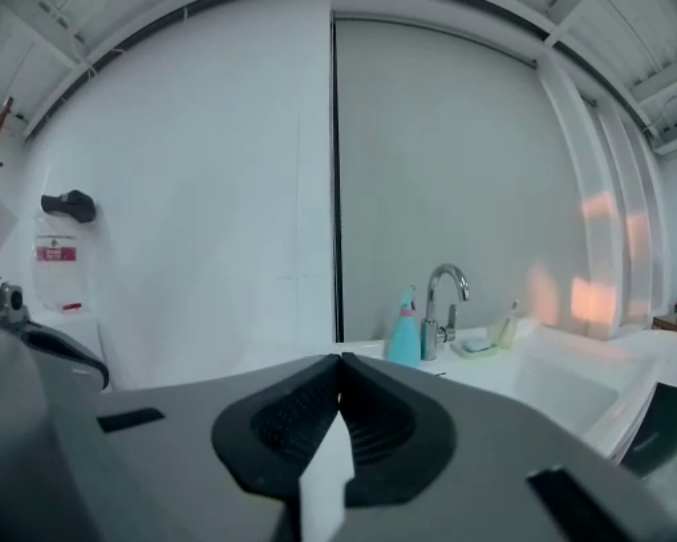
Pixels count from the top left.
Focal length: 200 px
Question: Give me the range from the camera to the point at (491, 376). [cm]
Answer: About 44.9 centimetres.

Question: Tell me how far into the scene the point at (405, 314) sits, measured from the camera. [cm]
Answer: About 48.7 centimetres.

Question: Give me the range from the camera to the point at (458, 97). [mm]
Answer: About 719 millimetres.

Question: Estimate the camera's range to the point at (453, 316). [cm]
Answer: About 51.1 centimetres.

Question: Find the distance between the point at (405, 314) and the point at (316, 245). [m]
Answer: About 0.303 metres.

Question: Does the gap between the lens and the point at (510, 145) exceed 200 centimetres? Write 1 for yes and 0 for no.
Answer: 0

